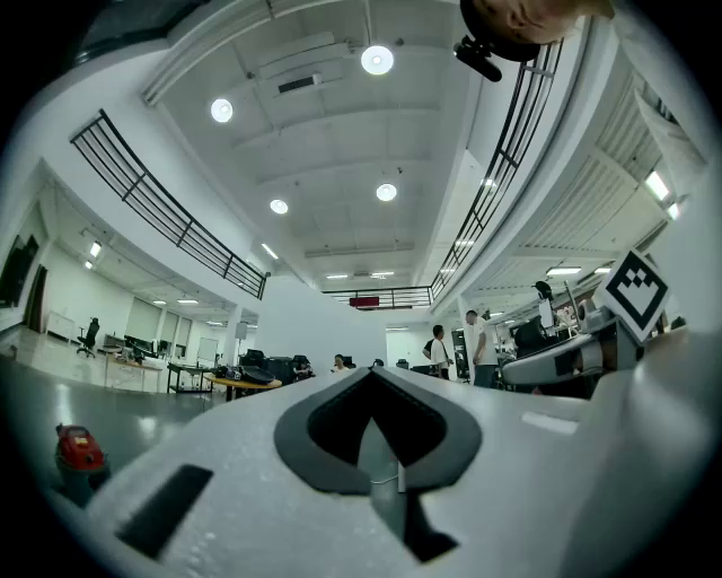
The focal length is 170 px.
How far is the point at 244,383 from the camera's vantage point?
1445 millimetres

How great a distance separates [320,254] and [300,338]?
486.4 cm

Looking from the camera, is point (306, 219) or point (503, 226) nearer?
point (503, 226)

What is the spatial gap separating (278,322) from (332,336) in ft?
5.610

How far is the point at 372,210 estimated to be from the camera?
5.834m

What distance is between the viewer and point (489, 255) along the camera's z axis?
233.1cm

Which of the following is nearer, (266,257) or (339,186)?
(339,186)

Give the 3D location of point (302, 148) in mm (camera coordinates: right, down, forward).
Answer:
(-1725, -3789, 3771)

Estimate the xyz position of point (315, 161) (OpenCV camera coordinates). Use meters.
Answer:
(-1.457, -3.596, 4.183)

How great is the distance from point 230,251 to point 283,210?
1.902 metres

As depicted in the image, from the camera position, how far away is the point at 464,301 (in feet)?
12.391

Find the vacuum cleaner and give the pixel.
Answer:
[80, 448]

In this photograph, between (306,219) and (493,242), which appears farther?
(306,219)

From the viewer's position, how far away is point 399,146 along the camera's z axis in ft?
12.426

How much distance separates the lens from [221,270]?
3.818 meters

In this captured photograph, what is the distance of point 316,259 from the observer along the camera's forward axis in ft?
27.766

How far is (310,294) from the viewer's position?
16.133 ft

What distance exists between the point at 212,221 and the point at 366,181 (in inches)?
180.31
